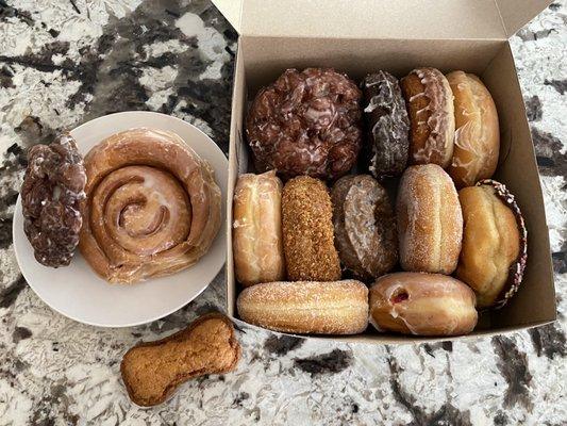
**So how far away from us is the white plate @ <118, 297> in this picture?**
29.4 inches.

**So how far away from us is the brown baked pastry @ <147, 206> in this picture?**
29.0 inches.

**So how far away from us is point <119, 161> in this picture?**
29.2 inches.

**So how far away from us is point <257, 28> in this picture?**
29.6 inches.

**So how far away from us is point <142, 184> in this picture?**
29.1 inches.

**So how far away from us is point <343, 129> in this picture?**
29.9 inches.

